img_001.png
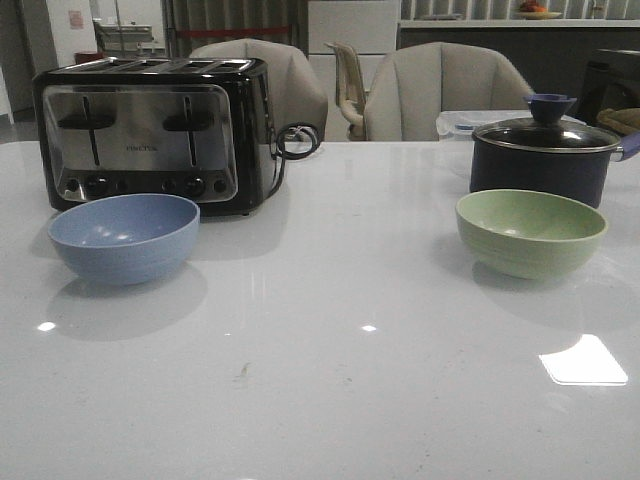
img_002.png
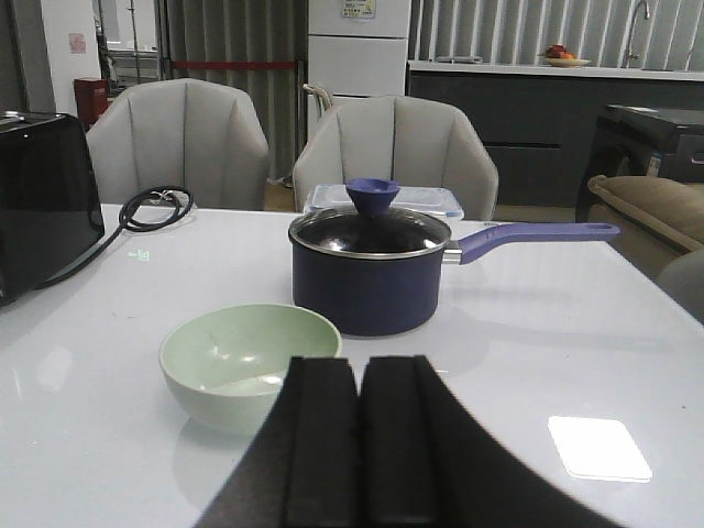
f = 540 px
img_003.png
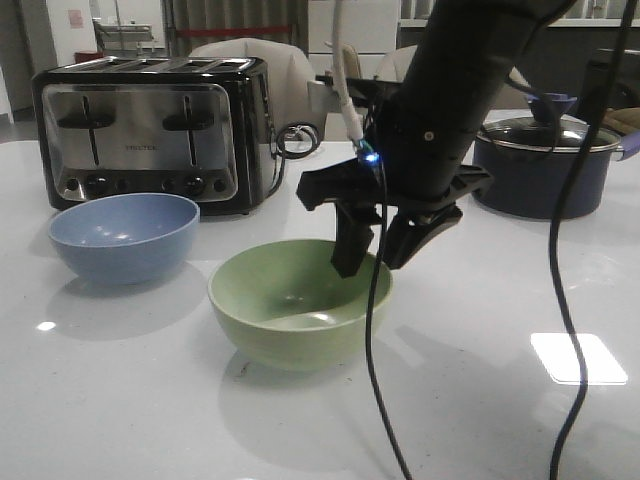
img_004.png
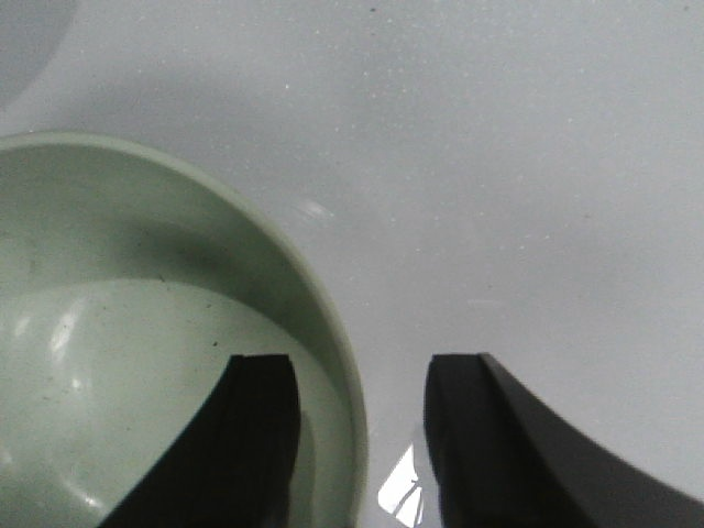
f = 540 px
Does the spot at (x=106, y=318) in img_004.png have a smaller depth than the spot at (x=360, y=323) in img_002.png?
yes

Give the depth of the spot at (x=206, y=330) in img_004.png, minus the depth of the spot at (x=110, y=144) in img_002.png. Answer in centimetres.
-133.0

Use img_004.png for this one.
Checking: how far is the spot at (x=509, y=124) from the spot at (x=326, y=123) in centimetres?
5.7

